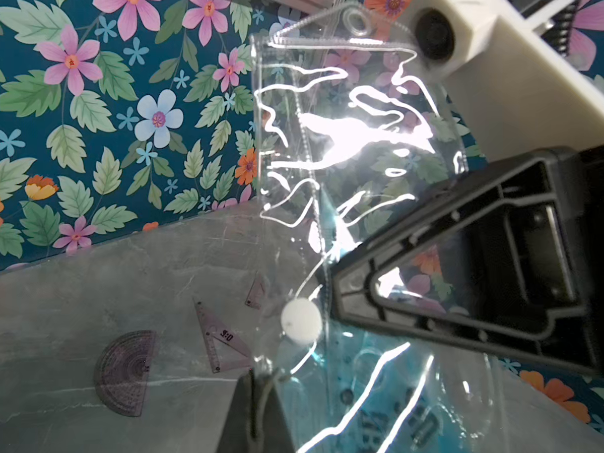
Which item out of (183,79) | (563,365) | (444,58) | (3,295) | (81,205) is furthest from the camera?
(183,79)

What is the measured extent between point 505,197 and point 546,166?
0.58 inches

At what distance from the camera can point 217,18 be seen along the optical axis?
1.625 feet

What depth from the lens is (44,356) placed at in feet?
1.129

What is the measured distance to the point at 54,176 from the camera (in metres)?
0.416

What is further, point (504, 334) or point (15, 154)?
point (15, 154)

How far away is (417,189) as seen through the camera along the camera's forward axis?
0.128 metres

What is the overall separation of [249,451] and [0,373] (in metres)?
0.393

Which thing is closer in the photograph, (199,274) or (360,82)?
(360,82)

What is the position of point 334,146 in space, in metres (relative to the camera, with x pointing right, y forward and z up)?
(0.011, 0.118, 0.026)

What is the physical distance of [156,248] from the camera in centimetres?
53.8

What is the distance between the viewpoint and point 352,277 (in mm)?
116

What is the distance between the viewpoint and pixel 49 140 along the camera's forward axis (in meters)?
0.390

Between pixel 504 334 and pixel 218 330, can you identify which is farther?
pixel 218 330

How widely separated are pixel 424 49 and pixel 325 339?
0.375 ft

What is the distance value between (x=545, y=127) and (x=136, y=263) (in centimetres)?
50.7

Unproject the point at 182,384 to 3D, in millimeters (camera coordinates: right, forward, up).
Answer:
(-136, 380, -166)

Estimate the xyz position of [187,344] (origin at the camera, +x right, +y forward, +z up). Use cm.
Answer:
(-14.7, 42.1, -13.8)

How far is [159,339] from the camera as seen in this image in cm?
41.3

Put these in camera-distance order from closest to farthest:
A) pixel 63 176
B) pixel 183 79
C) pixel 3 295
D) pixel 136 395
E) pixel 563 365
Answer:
pixel 563 365 → pixel 136 395 → pixel 3 295 → pixel 63 176 → pixel 183 79

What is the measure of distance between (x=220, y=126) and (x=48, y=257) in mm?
345

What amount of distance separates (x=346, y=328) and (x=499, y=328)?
0.047 meters

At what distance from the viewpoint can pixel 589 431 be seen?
0.562 m
